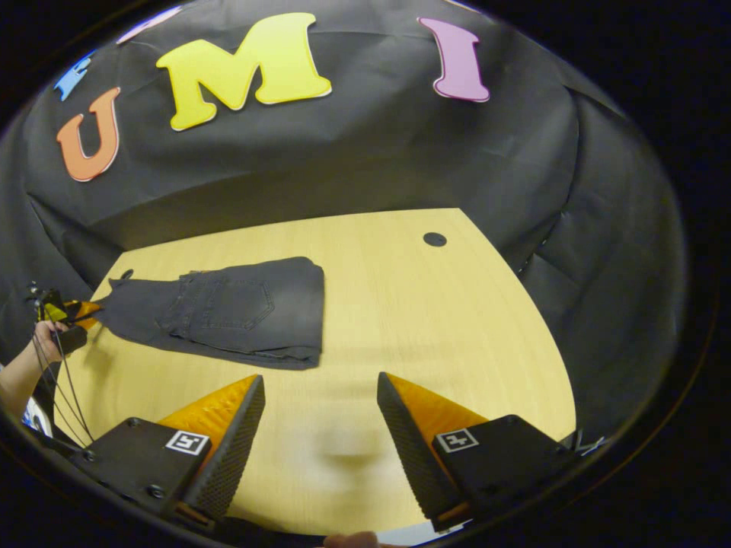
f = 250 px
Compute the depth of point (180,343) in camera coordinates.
11.2 in.
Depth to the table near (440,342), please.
12.0 in.
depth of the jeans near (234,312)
11.9 in.
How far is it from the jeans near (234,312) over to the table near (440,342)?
11.3 in.
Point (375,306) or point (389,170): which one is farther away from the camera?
Point (389,170).
